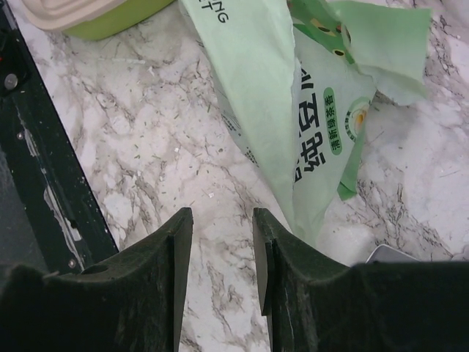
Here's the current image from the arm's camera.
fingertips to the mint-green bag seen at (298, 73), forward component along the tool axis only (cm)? 8.4
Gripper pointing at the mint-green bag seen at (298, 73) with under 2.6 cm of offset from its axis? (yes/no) no
